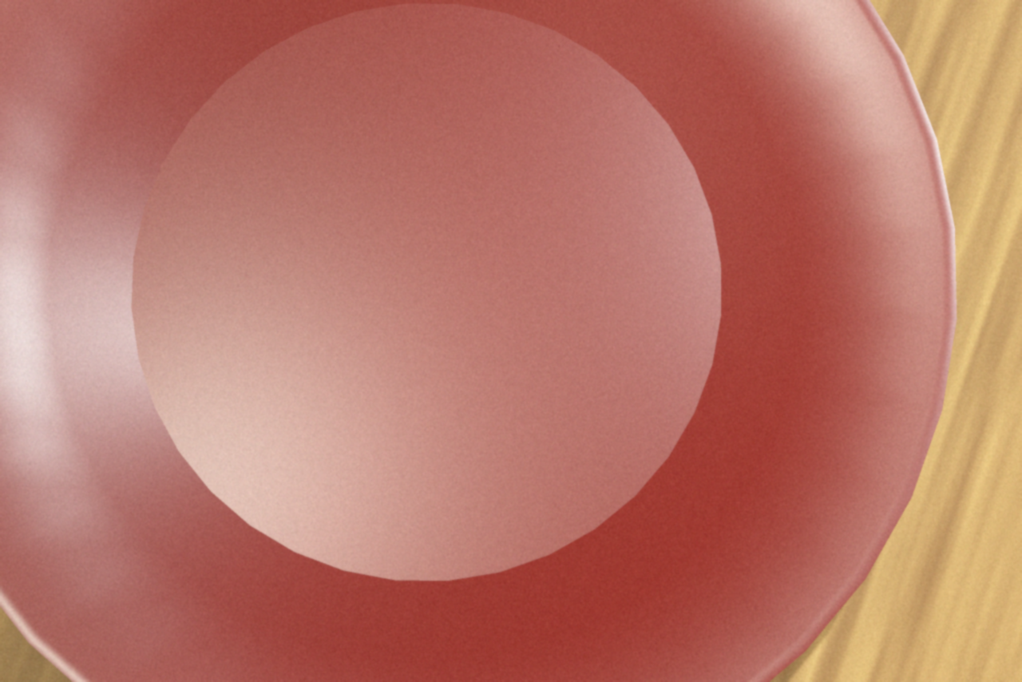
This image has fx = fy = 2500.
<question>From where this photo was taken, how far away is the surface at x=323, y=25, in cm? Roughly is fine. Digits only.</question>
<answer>54</answer>
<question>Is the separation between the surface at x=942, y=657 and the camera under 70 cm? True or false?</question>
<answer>True</answer>
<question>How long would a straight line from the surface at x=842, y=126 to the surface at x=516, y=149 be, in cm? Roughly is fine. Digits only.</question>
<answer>7</answer>
